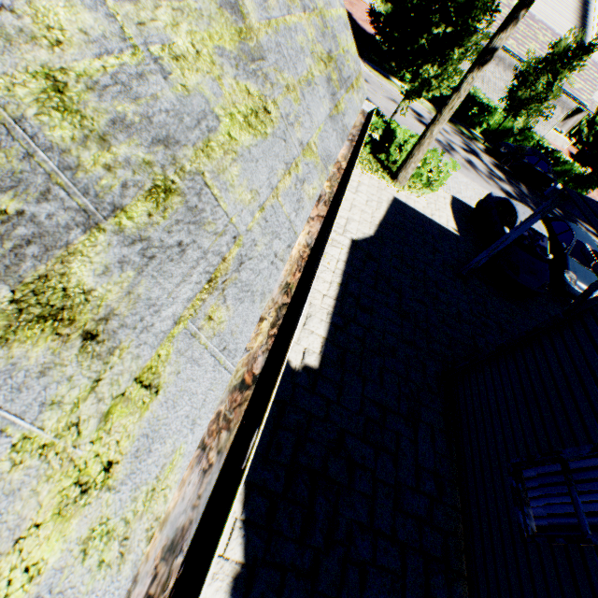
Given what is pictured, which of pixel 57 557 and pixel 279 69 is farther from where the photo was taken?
pixel 279 69

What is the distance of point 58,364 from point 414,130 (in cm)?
2088

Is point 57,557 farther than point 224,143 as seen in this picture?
No

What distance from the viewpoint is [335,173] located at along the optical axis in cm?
281

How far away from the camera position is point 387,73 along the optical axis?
23.7 metres

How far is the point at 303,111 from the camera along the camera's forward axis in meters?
2.01

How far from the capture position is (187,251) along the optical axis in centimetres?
98

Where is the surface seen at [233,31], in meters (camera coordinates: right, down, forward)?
(-0.31, -1.26, 1.41)

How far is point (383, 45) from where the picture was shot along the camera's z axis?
27.5 metres

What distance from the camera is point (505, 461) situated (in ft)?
15.3

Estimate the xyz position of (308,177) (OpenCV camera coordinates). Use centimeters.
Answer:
(6, -79, 193)

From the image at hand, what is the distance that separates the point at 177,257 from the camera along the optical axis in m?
0.94

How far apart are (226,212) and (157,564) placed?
1168mm

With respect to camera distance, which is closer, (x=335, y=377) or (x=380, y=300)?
(x=335, y=377)

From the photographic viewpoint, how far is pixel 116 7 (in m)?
0.88

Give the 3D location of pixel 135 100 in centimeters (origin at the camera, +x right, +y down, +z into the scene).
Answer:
(-49, -59, 89)

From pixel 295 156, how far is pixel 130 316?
1426mm

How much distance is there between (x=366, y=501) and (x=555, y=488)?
2658 millimetres

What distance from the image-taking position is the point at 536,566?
146 inches

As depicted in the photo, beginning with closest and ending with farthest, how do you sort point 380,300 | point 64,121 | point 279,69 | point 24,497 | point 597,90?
1. point 24,497
2. point 64,121
3. point 279,69
4. point 380,300
5. point 597,90

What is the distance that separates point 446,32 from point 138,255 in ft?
51.1

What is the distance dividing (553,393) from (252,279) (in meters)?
5.40

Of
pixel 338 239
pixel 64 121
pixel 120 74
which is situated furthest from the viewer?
pixel 338 239
